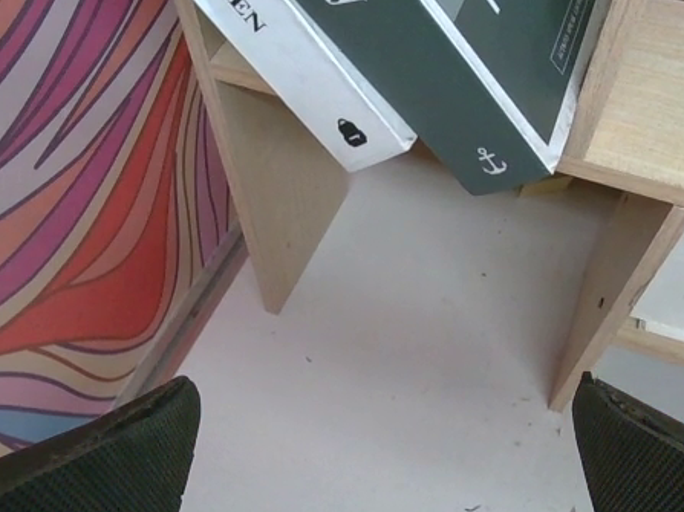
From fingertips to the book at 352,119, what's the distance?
12.1 centimetres.
